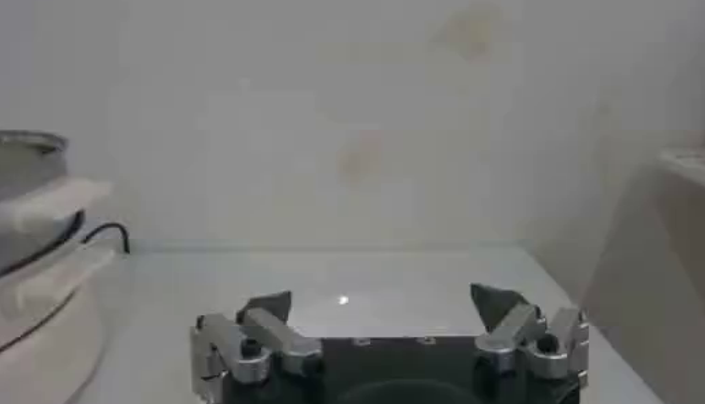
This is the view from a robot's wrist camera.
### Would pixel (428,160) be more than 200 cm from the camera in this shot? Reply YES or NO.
NO

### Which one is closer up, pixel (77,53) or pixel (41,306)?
Pixel (41,306)

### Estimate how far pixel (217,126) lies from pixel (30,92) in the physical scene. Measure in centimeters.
Roughly 26.1 cm

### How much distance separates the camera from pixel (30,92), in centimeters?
Roughly 62.4 cm

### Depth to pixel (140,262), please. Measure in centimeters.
Roughly 67.4 cm

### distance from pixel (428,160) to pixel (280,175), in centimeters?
Roughly 22.4 cm

